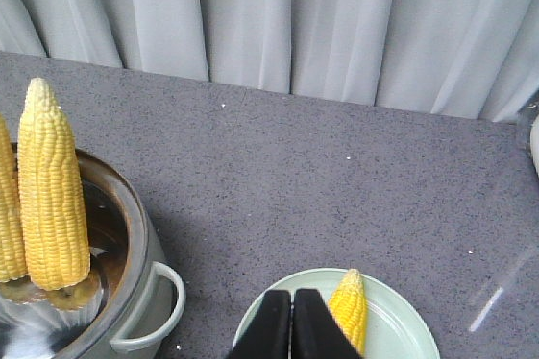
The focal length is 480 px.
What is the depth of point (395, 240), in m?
0.57
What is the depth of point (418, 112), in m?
0.72
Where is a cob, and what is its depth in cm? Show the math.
Pixel: (7, 266)
Endpoints: (6, 127), (6, 280)
Apparent size = 280 − 127 = 153 px
Physical size ≈ 13.4 cm
Distance from the camera = focal length × physical size ÷ apparent size = 480 × 13.4 ÷ 153 = 42.0 cm
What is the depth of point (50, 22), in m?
0.70
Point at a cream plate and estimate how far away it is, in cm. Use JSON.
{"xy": [402, 352], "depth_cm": 47.4}
